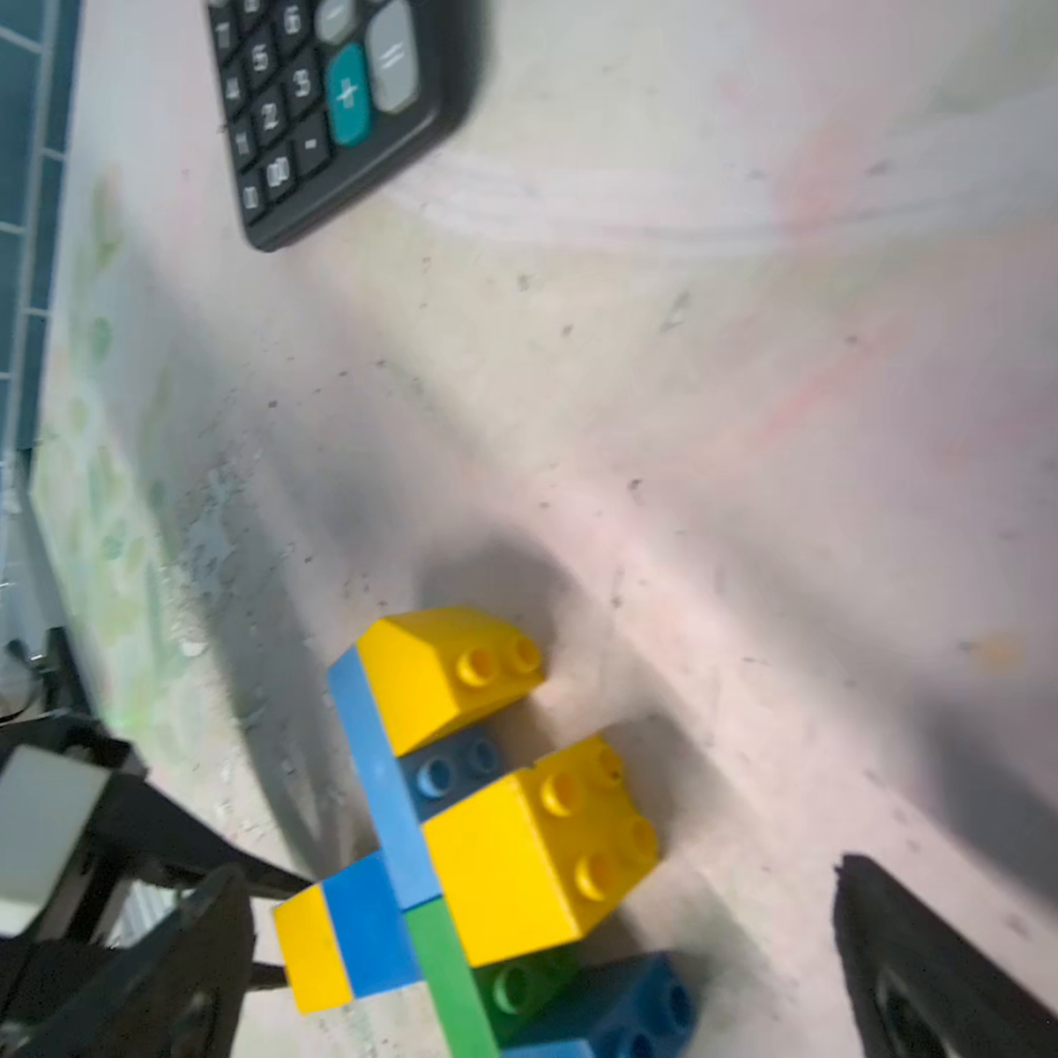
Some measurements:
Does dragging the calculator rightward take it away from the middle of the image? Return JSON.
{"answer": "no"}
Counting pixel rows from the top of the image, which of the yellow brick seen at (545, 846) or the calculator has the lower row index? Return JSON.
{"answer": "the calculator"}
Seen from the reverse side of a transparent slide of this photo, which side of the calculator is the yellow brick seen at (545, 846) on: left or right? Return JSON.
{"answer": "left"}
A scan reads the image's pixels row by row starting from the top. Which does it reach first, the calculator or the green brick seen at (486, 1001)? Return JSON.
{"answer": "the calculator"}
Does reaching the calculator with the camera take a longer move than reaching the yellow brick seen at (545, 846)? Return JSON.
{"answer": "yes"}
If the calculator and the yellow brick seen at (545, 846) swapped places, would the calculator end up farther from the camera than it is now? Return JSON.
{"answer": "no"}
